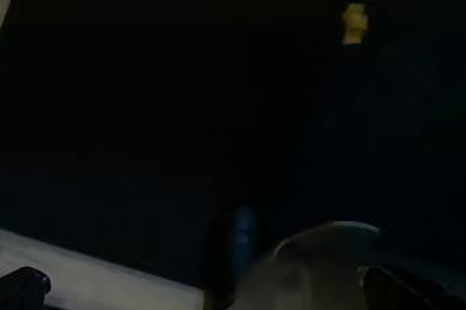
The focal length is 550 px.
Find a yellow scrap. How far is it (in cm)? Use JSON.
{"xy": [352, 20], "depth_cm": 66.5}
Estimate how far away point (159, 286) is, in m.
0.665
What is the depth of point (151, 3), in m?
0.641
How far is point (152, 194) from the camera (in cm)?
65.6
